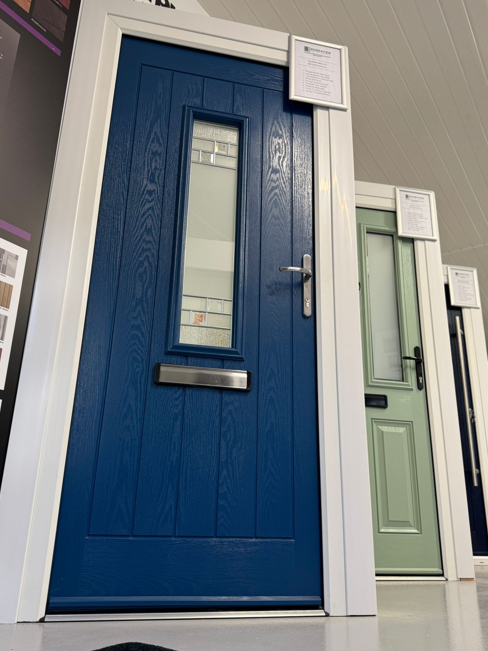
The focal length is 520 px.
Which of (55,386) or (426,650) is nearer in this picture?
(426,650)

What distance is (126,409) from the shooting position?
1.68 meters

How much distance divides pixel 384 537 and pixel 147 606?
1522mm

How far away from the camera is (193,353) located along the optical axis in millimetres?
1775

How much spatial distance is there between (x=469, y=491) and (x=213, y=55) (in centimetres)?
316

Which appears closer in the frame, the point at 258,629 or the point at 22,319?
the point at 258,629

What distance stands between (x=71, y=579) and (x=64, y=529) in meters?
0.14

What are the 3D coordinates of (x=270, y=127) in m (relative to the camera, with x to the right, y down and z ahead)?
(0.11, -0.79, 2.11)

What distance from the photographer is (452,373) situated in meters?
2.97

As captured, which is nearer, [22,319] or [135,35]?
[22,319]

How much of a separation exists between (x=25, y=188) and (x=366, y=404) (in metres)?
1.99

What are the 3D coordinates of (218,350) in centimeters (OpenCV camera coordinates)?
(-9, 9, 180)

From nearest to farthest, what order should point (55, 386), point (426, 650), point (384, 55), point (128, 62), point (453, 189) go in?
1. point (426, 650)
2. point (55, 386)
3. point (128, 62)
4. point (384, 55)
5. point (453, 189)

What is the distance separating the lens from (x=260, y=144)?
82.0 inches

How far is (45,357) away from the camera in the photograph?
5.37 ft

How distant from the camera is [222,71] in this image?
2119 millimetres

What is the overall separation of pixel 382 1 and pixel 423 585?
3.35 m

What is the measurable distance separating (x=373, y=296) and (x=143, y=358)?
177 centimetres

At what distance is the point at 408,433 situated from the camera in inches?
111

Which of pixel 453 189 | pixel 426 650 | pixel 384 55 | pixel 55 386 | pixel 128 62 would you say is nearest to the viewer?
pixel 426 650

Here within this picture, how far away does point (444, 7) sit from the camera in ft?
10.8

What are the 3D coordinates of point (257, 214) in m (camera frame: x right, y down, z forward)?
(0.05, -0.42, 2.00)

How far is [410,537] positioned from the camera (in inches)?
104
